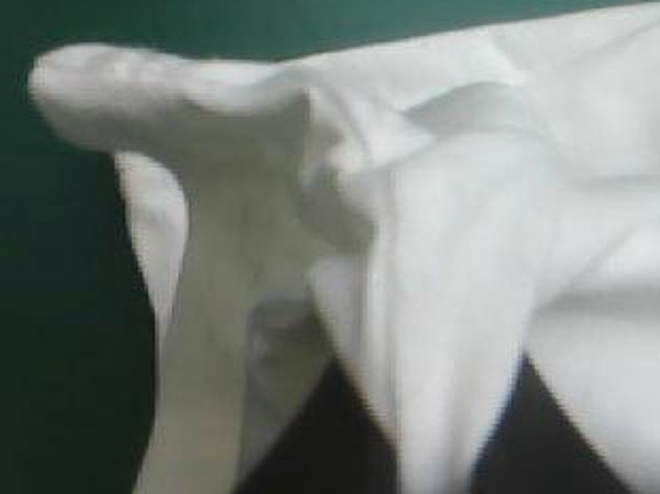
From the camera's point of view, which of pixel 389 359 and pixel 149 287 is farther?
pixel 149 287

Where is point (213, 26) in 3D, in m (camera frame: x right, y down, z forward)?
(-0.028, -0.052, 0.248)

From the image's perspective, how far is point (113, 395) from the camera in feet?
0.771

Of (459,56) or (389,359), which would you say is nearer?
(389,359)

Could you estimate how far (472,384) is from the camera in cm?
9.7

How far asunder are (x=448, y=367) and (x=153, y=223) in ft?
0.470

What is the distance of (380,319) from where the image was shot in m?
0.111

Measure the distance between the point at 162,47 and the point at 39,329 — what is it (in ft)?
0.224

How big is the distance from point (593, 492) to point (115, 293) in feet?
0.563

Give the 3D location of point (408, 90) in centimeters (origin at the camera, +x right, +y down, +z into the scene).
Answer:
(1.7, -3.5, 23.0)

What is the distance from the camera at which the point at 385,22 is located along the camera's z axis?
0.249 metres

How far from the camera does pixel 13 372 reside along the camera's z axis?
0.236 m

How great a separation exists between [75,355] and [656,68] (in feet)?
0.460

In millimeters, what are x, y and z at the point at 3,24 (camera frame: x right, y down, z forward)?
(-76, -52, 248)

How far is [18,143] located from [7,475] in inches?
2.79

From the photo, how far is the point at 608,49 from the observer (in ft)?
0.742

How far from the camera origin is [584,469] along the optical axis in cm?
8.4

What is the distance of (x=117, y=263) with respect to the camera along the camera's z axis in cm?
24.0

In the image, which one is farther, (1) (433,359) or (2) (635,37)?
(2) (635,37)

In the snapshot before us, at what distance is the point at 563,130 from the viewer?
0.224 m

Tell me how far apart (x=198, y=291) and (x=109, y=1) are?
0.078 meters
